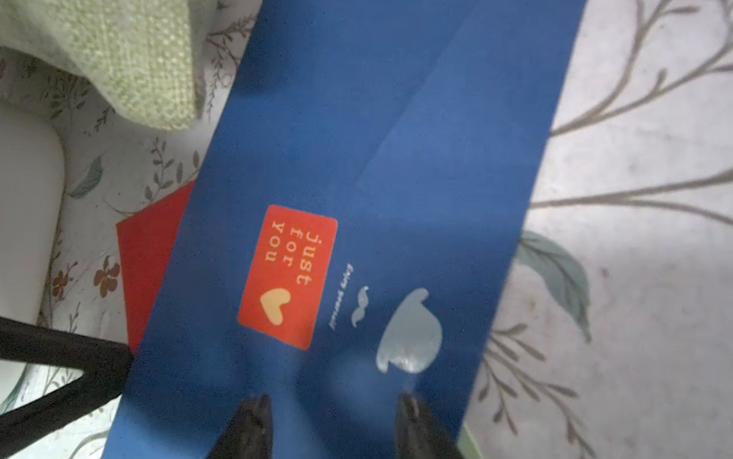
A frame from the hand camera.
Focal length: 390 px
depth from camera for the long navy envelope @ (382, 103)
[mm] Leave out the unit. 120
Find the distance between the spot at pixel (232, 349) and the camera. [mm] Leave out the unit. 129
Please verify whether the lens is less than 200 millimeters from the spot at pixel (459, 337). Return a boolean. true
Distance of the spot at pixel (86, 421) from the lens, in mm? Leave out the unit. 155
